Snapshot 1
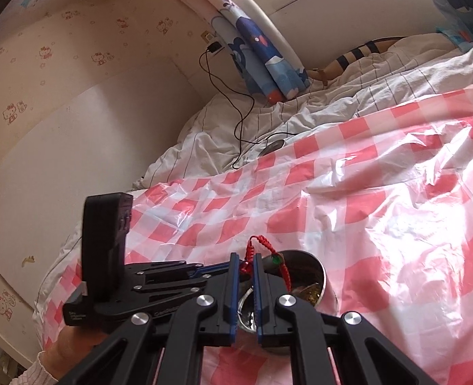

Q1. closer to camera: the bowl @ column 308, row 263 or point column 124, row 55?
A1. The bowl @ column 308, row 263

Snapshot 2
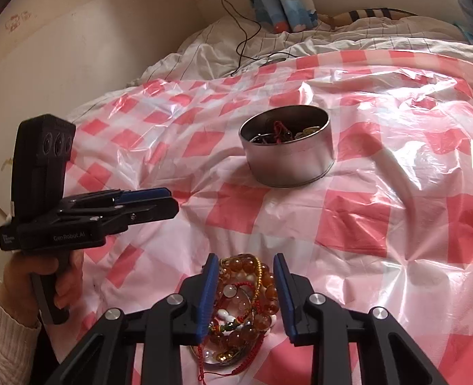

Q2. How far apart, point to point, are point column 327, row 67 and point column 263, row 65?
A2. 26.5 cm

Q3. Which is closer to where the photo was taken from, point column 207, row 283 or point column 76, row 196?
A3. Point column 207, row 283

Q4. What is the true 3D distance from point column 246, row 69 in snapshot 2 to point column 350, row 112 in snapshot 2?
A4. 46.9 cm

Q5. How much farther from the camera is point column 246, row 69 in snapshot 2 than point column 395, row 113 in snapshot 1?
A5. 31.7 cm

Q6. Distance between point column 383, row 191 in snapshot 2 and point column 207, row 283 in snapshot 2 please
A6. 15.3 cm

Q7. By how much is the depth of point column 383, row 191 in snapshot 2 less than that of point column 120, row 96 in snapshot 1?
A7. 66.1 cm

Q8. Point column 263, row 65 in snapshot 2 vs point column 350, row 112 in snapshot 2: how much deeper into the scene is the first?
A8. 31.5 cm

